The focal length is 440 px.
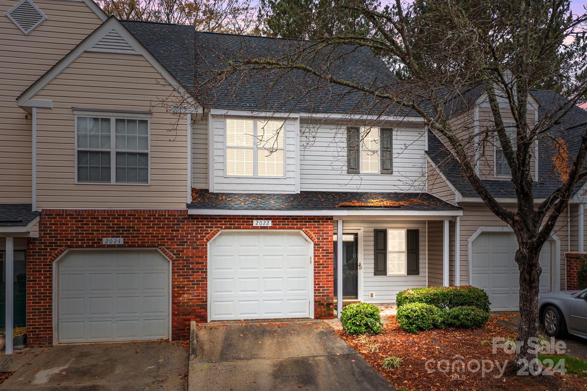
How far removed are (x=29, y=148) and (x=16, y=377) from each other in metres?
5.32

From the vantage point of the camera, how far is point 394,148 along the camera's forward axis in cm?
1307

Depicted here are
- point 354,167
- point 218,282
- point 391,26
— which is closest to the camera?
point 391,26

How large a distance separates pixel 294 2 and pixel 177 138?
472 inches

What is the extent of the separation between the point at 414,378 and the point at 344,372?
46.0 inches

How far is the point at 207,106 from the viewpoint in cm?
1061

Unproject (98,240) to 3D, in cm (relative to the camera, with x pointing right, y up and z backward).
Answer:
(-445, -102, -1011)

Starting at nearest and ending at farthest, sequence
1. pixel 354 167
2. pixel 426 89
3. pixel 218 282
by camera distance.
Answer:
pixel 426 89, pixel 218 282, pixel 354 167

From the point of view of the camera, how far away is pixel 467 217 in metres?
12.5

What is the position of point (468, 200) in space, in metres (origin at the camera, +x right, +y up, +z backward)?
(4.75, -0.14, -12.02)

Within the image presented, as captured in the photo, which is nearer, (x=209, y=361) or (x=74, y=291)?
(x=209, y=361)

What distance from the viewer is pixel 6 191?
34.3ft

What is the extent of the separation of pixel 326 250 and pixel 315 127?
3.41m

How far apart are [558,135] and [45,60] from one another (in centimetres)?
1639

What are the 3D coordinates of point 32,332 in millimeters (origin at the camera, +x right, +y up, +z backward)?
(-5771, -3030, -9805)

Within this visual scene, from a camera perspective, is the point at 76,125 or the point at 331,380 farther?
the point at 76,125

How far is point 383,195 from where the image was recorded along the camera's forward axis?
41.5ft

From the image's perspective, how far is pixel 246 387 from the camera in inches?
280

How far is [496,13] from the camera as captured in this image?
30.6 feet

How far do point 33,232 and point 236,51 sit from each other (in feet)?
24.9

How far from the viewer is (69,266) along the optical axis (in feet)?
33.3

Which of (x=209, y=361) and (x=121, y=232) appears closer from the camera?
(x=209, y=361)

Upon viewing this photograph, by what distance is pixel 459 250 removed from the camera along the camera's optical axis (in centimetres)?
1242
